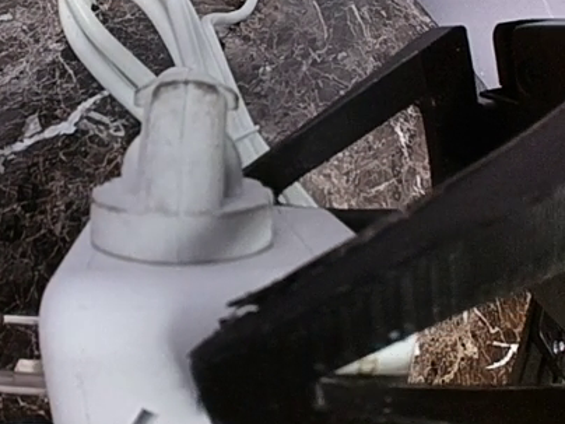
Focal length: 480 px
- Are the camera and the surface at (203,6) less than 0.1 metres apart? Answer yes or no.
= No
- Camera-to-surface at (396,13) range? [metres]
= 0.453
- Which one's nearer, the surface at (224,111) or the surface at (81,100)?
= surface at (224,111)
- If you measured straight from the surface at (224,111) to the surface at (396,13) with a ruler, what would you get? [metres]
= 0.438
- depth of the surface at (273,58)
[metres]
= 0.312
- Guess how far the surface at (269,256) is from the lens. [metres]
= 0.074
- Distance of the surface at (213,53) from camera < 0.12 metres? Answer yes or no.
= No
